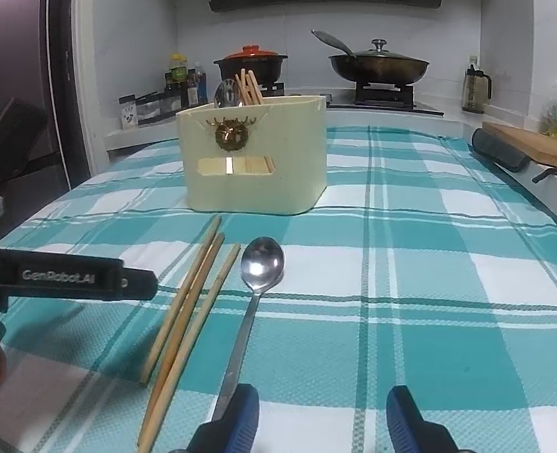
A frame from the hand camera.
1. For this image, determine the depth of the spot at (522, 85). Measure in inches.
30.8 in from the camera.
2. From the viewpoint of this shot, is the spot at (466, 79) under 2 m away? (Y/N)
Y
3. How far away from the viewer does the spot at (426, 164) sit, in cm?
The camera is 56.5 cm from the spot at (426, 164).
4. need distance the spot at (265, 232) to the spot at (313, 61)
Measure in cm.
Around 118.6 cm.
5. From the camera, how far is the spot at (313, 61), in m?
1.303 m, roughly.
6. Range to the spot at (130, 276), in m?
About 0.167 m.
